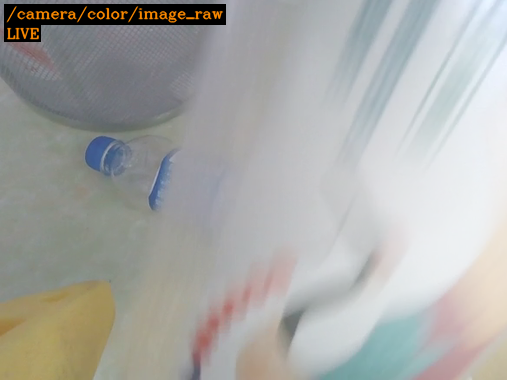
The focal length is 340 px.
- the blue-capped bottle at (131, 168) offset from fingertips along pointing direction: 19.5cm
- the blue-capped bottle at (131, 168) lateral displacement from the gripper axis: Left 13.5cm
